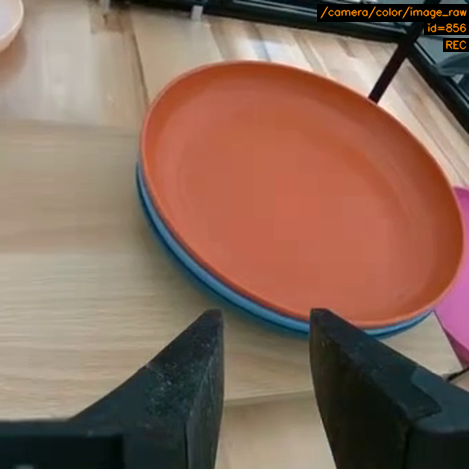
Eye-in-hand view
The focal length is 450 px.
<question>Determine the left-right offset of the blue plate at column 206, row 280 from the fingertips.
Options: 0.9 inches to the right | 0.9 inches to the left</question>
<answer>0.9 inches to the left</answer>
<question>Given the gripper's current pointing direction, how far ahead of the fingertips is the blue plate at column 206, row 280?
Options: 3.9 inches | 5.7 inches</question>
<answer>3.9 inches</answer>
